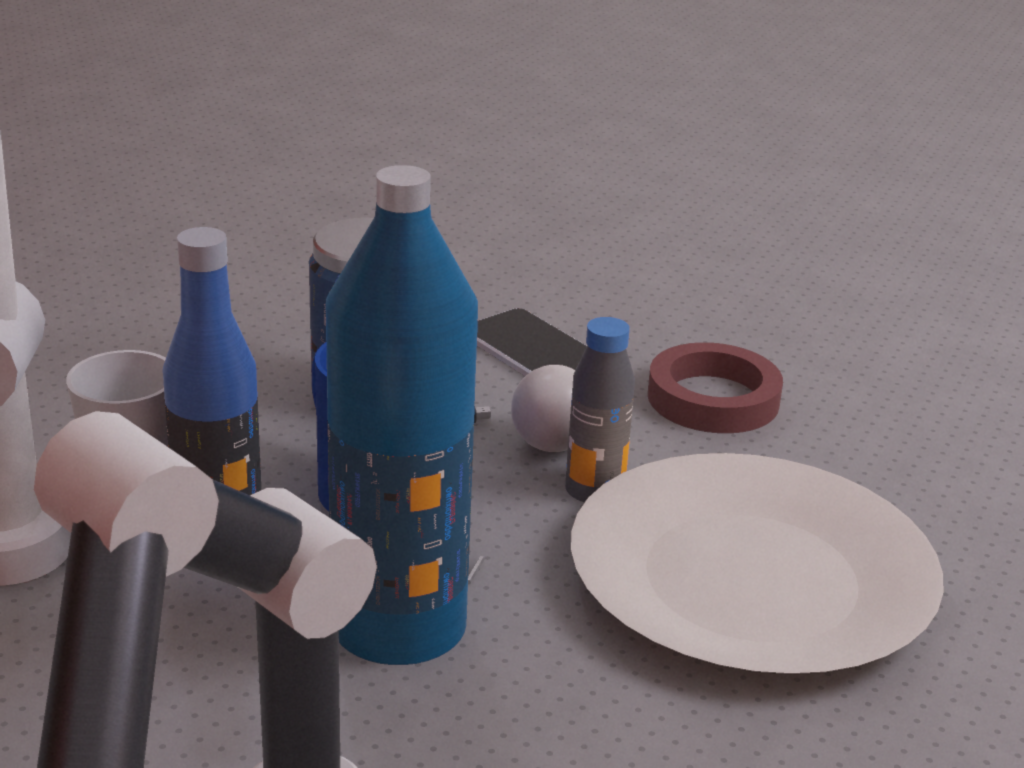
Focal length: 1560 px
Find the distance between the bottle at (403,424) and the camera.
Approximately 35.1in
Could you work out the distance between the plate at (757,563) and the bottle at (403,424)?
Approximately 12.5in
What's the depth to the surface at (208,414)?
Approximately 39.4in
